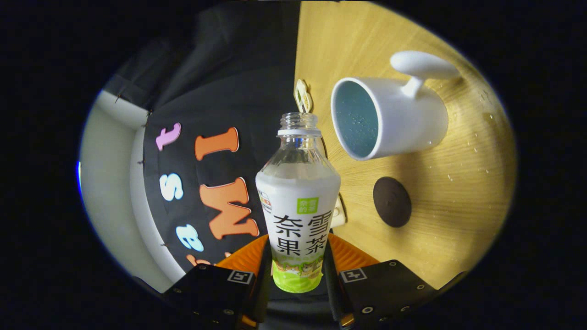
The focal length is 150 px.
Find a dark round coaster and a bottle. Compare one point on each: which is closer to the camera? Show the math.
Dark round coaster: pixel (398, 206), depth ≈ 22.1 cm
Bottle: pixel (298, 178), depth ≈ 8.6 cm
Compare the depths: 8.6 < 22.1
Closer to the camera: bottle
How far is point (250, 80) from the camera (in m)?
0.75
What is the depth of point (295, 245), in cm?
9.9
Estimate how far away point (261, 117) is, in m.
0.72
